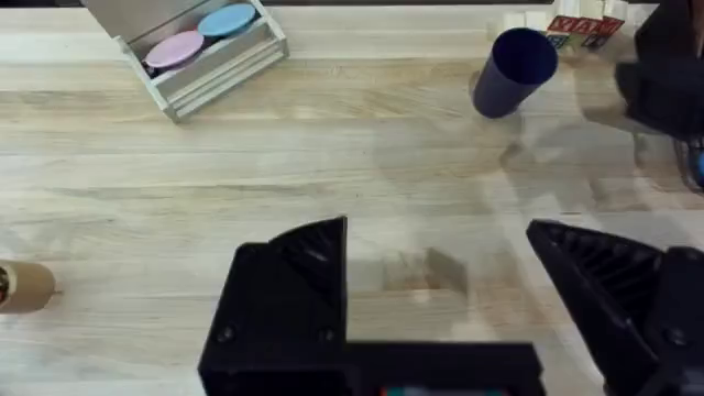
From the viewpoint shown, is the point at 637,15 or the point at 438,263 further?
the point at 637,15

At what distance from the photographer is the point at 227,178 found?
52.4cm

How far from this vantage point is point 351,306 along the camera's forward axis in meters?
0.49

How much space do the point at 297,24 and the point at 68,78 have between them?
328 mm

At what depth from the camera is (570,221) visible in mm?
515

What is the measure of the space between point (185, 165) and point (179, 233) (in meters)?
0.09

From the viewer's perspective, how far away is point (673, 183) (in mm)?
532

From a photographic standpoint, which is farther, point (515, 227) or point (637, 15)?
point (637, 15)

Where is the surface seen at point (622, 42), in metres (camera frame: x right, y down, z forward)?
(0.398, -0.233, 0.584)

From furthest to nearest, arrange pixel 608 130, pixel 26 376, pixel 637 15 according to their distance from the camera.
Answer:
pixel 637 15 > pixel 608 130 > pixel 26 376

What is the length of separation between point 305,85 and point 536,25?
0.33 metres

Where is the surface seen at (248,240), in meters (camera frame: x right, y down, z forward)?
(-0.130, 0.049, 0.517)

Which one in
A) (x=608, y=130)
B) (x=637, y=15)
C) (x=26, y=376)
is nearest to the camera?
(x=26, y=376)

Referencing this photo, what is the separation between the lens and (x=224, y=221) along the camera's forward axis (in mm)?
510

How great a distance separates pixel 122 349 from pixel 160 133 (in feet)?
0.90

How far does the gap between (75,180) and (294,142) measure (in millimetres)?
288

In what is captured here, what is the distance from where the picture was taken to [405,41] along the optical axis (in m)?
0.58

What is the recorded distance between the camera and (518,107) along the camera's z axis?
55.6 centimetres

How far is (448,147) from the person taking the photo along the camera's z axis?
0.54m

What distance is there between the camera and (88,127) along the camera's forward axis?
540mm

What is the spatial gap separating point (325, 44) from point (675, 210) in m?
0.52

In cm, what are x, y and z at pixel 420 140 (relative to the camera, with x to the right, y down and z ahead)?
(9.7, -8.4, 54.1)
